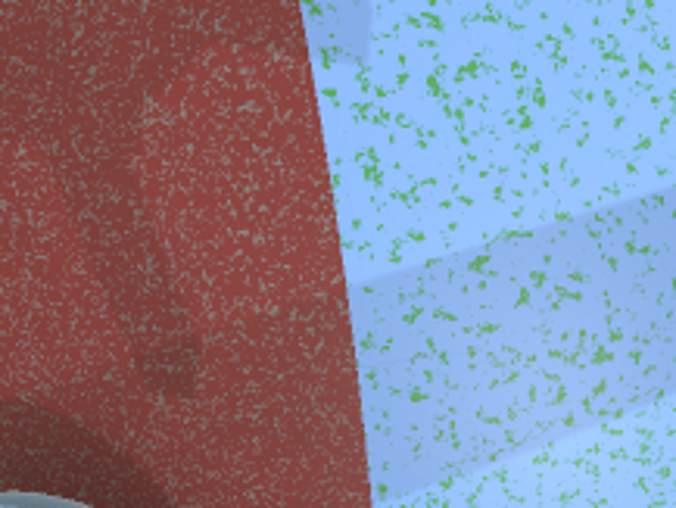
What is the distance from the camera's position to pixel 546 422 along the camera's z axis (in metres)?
0.185

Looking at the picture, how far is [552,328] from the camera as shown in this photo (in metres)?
0.178

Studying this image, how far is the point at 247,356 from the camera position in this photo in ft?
0.609

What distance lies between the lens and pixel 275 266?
179mm
